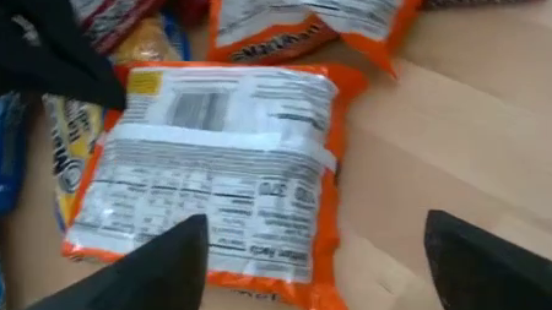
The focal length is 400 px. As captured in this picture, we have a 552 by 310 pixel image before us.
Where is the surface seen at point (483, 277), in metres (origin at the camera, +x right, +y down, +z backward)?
(0.042, 0.025, -0.079)

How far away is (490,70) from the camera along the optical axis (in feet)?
0.632

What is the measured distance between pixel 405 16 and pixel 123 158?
0.549ft

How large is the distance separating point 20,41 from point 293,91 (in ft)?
0.480

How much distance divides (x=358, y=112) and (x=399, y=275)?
0.085 m

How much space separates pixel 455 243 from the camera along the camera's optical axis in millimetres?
89

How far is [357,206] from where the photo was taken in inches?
7.35

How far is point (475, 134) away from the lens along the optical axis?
18.2 centimetres

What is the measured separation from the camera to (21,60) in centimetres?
20.9

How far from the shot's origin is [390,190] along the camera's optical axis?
0.604 ft

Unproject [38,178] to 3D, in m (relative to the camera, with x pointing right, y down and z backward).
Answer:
(-0.162, 0.016, -0.271)

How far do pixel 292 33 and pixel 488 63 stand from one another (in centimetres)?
10.2

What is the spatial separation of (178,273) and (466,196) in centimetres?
13.9

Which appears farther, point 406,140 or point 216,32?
point 216,32

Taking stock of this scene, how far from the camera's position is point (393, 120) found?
0.199 m

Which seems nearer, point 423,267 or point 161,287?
point 161,287

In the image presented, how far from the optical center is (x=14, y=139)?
28.0 centimetres

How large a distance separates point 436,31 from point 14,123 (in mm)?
284

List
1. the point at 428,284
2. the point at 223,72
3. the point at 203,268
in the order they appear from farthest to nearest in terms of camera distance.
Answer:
the point at 223,72, the point at 428,284, the point at 203,268

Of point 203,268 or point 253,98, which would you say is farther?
point 253,98

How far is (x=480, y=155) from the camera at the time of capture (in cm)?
17.7

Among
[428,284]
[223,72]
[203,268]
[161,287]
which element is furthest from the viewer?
[223,72]

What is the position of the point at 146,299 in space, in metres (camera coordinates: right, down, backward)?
(-0.021, 0.024, -0.065)
